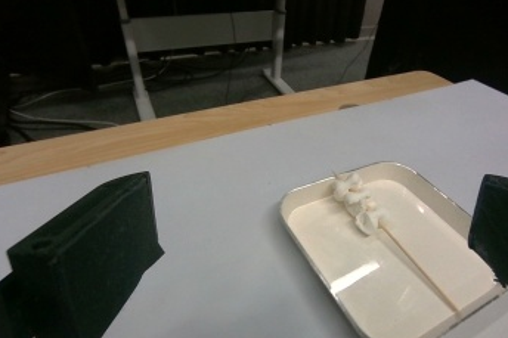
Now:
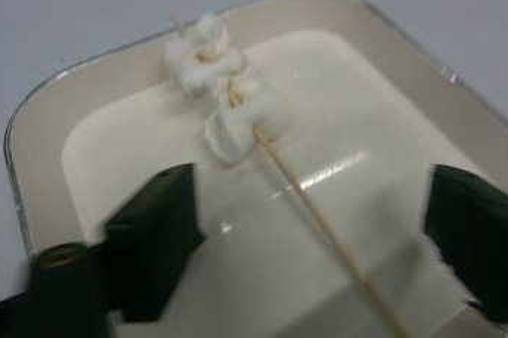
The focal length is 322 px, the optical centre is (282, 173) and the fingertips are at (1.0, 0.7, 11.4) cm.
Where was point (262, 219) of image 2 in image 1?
[384, 258]
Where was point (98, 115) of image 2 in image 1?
[298, 209]
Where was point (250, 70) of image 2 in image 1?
[372, 196]
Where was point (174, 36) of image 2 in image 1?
[334, 179]
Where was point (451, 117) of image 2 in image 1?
[460, 224]
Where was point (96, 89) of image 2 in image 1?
[301, 198]
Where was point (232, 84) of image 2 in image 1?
[366, 202]
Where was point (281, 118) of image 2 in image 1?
[388, 218]
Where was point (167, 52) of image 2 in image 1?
[339, 186]
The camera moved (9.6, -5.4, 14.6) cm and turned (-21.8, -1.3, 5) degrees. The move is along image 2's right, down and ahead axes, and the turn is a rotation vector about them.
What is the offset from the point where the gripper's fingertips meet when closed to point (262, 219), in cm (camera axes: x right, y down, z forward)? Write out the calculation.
In image 1: (384, 258)
Lens distortion: small
Corrected for the turn = (384, 258) rotated by (21.8, 1.3, -5) degrees = (392, 124)
Disparity in x = 392 − 262 = 130 px
Pixels from centre = 392 − 282 = 110 px
Depth = (focal length × move right − pixels from centre × move ahead) / disparity = (322 × 9.6 − 110 × 14.6) / 130 = (3091.2 − 1606) / 130 = 1485.2 / 130 = 11.4 cm
Right of the camera = (x − centre x) × depth / focal length = (262 − 282) × 11.4 / 322 = -0.7 cm
Down from the camera = (y − centre y) × depth / focal length = (219 − 173) × 11.4 / 322 = 1.6 cm
Offset = (right, down, depth) − fingertips = (-0.7, 1.6, 11.4) − (1.0, 0.7, 11.4) = (-1.7, 0.9, 0.0) cm
If I closed now, would that point be between the fingertips? yes
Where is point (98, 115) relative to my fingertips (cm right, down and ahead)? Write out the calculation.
In image 1: (298, 209)
Lens distortion: small
Corrected for the turn = (298, 209) rotated by (21.8, 1.3, -5) degrees = (304, 82)
Disparity in x = 304 − 98 = 206 px
Pixels from centre = 304 − 282 = 22 px
Depth = (focal length × move right − pixels from centre × move ahead) / disparity = (322 × 9.6 − 22 × 14.6) / 206 = (3091.2 − 321.2) / 206 = 2770 / 206 = 13.4 cm
Right of the camera = (x − centre x) × depth / focal length = (98 − 282) × 13.4 / 322 = -7.7 cm
Down from the camera = (y − centre y) × depth / focal length = (115 − 173) × 13.4 / 322 = -2.4 cm
Offset = (right, down, depth) − fingertips = (-7.7, -2.4, 13.4) − (1.0, 0.7, 11.4) = (-8.7, -3.1, 2.0) cm
If I closed now, would that point be between the fingertips? no
